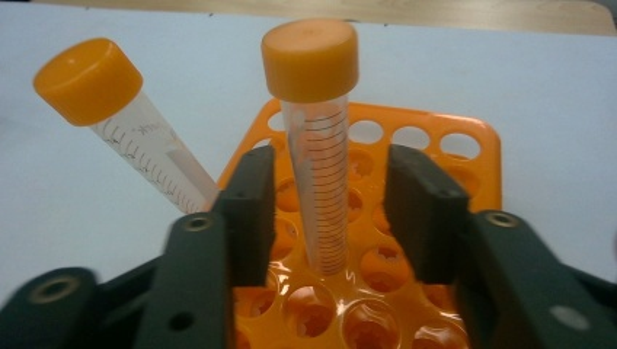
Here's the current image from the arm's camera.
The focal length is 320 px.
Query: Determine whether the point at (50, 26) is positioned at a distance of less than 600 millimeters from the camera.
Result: yes
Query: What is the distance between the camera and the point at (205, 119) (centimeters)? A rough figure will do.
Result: 26 centimeters, roughly.
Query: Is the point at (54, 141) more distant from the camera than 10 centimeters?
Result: yes
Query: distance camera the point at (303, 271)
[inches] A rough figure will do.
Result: It's about 5 inches away.
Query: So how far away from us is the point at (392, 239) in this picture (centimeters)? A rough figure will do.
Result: 12 centimeters from the camera.
